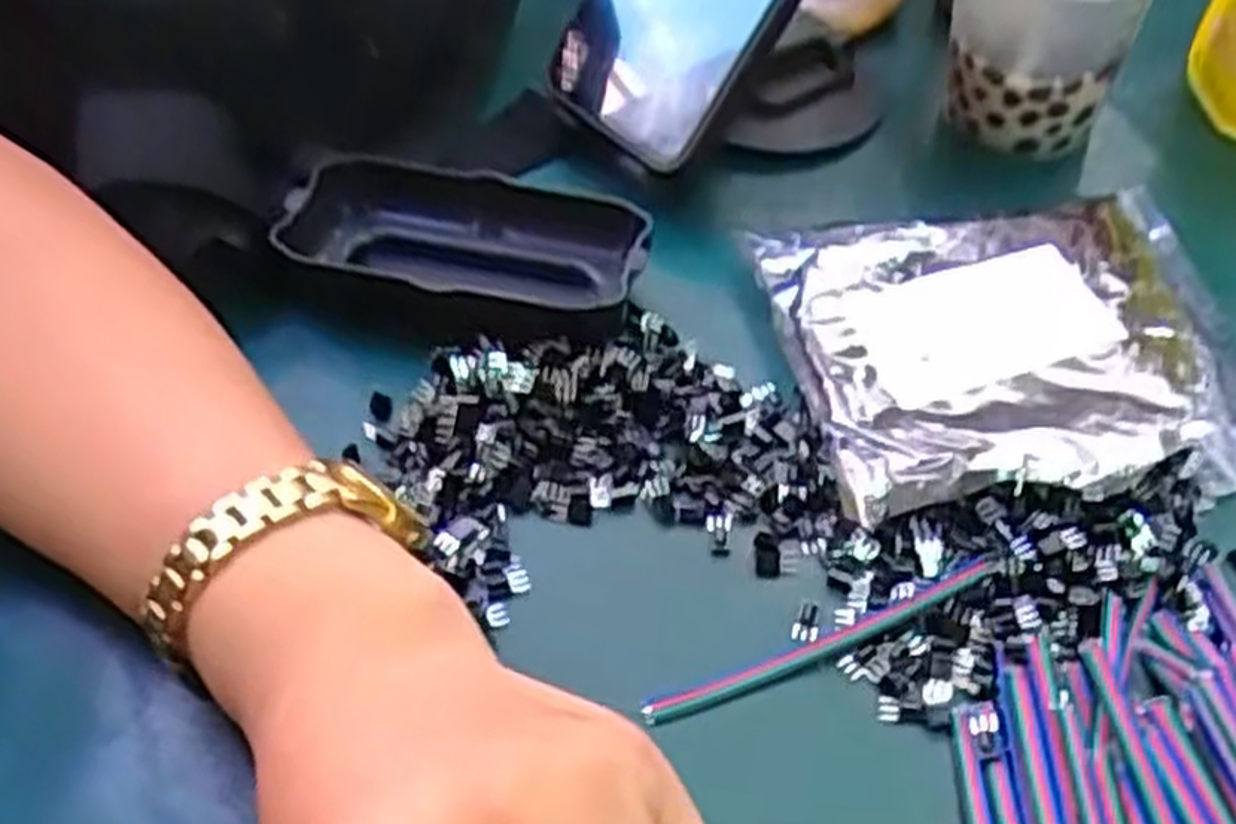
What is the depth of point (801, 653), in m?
0.298
